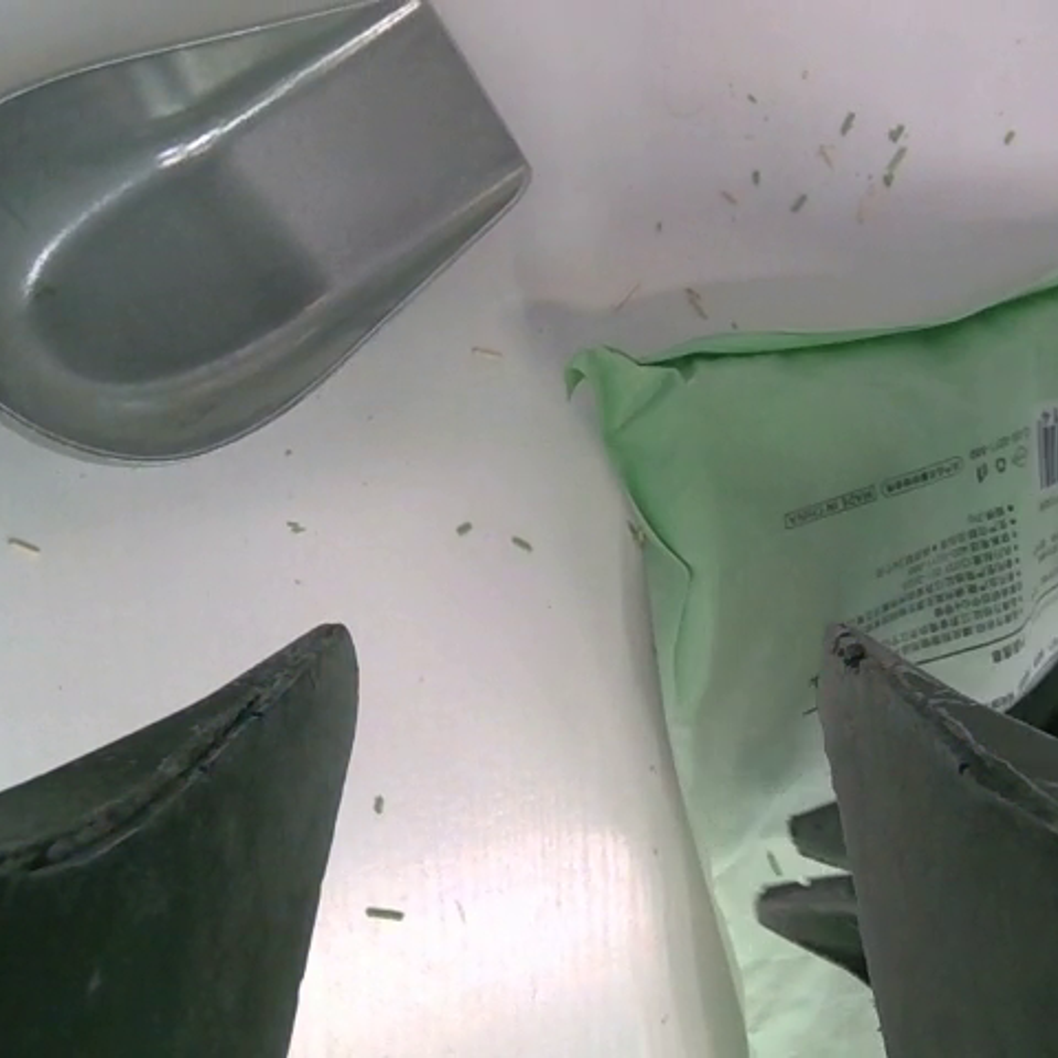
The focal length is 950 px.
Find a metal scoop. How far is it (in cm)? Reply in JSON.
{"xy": [190, 210], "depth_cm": 22.3}
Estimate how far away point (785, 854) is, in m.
0.301
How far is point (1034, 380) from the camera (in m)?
0.319
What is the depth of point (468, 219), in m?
0.239
